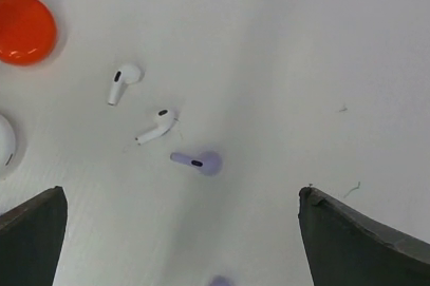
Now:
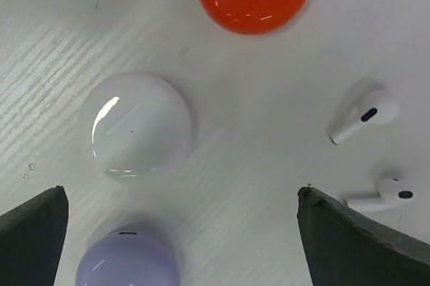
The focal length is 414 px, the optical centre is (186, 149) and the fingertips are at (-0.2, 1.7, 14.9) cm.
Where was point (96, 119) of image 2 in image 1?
out of view
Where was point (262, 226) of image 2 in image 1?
[88, 180]
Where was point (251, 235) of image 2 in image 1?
[87, 188]
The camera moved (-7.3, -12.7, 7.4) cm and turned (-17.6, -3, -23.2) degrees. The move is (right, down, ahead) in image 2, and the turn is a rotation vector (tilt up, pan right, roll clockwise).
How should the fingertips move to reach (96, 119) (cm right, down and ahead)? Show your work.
In image 1: out of view, so can't triangulate
Depth ≈ 17.4 cm
Right of the camera = (x − centre x) × depth ÷ focal length = (96 − 186) × 17.4 ÷ 414 = -3.8 cm
Down from the camera = (y − centre y) × depth ÷ focal length = (119 − 149) × 17.4 ÷ 414 = -1.3 cm
Offset = (right, down, depth) − fingertips = (-3.8, -1.3, 17.4) − (-0.2, 1.7, 14.9) = (-3.6, -3.0, 2.5) cm
Between the fingers? no
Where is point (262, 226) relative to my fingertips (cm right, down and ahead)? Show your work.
In image 1: (88, 180)
Lens distortion: small
Corrected for the turn = (88, 180) rotated by (17.6, 3, 23.2) degrees = (129, 16)
Disparity in y = 16 − 226 = -210 px
Pixels from centre = 16 − 149 = -133 px
Depth = (focal length × move down − pixels from centre × move ahead) ÷ disparity = (414 × (-12.7) − (-133) × 7.4) ÷ (-210) = (-5257.8 − (-984.2)) ÷ (-210) = -4273.6 ÷ (-210) = 20.4 cm
Right of the camera = (x − centre x) × depth ÷ focal length = (262 − 186) × 20.4 ÷ 414 = 3.7 cm
Down from the camera = (y − centre y) × depth ÷ focal length = (226 − 149) × 20.4 ÷ 414 = 3.8 cm
Offset = (right, down, depth) − fingertips = (3.7, 3.8, 20.4) − (-0.2, 1.7, 14.9) = (3.9, 2.1, 5.5) cm
Between the fingers? no
